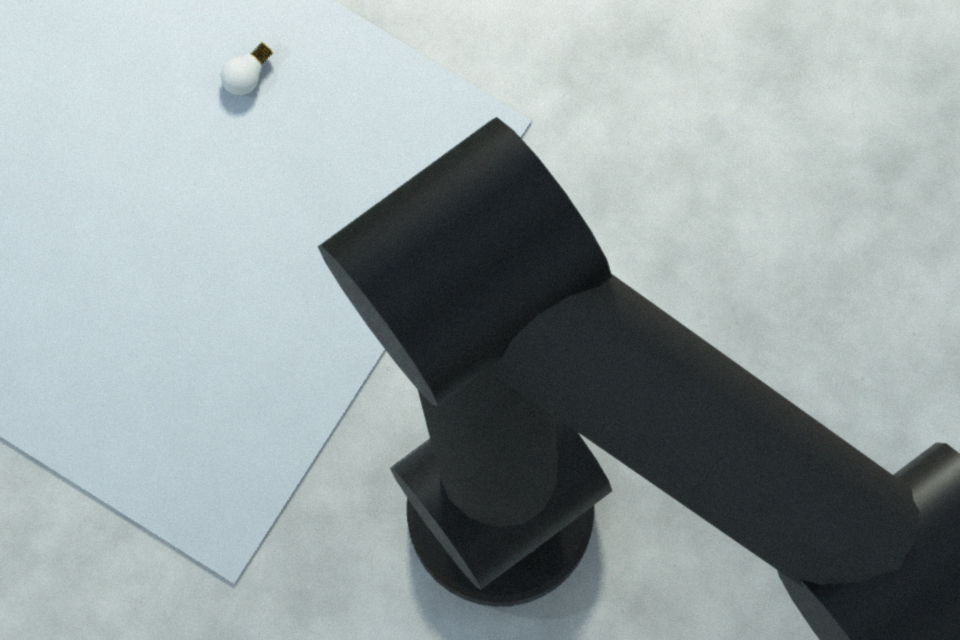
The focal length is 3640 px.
Tell me how far it is between the bulb at x=244, y=70 and pixel x=568, y=562.
0.39 metres
Tell me how far it is between pixel x=159, y=497 and pixel x=69, y=187.
0.22 metres
Tell me how far it is between pixel x=952, y=566 and pixel x=513, y=266.
0.28 metres
Tell me how far it is between pixel x=862, y=239 and pixel x=679, y=558.
0.25 metres
How much distance separates the camera from pixel x=952, y=566?
1.74 metres
What's the range from the camera to the bulb at x=244, y=70?
2.41 metres
From this vantage point, how far off is pixel x=568, y=562?
2.34 metres
